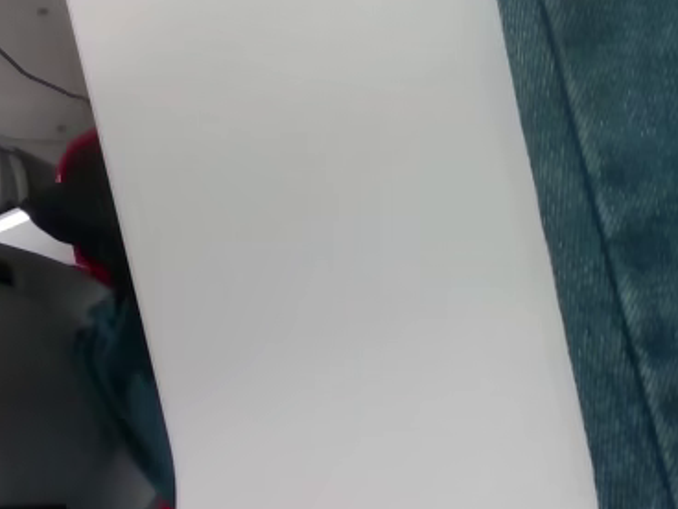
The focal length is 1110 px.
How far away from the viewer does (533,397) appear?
0.217m

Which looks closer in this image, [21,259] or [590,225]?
[590,225]

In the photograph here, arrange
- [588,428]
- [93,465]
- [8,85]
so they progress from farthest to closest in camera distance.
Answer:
[8,85]
[93,465]
[588,428]

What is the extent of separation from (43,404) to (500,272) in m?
0.444

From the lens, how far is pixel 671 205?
0.209 meters

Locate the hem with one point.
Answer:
(594, 233)

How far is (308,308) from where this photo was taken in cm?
23.9

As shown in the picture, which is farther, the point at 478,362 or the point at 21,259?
the point at 21,259

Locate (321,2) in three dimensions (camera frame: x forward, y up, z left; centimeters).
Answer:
(25.0, 5.7, 0.4)

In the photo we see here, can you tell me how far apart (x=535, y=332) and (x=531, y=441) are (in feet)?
0.069

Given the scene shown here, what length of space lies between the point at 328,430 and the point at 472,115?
7.2 centimetres

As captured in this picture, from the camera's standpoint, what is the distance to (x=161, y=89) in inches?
10.34

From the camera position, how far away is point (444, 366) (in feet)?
0.737

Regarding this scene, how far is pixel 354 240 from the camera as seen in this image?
0.778 feet

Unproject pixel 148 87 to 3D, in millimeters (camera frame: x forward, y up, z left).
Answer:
(264, 39, 44)

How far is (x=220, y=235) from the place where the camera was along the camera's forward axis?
0.820 ft

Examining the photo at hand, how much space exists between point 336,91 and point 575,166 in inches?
2.26

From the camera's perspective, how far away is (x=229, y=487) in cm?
23.8
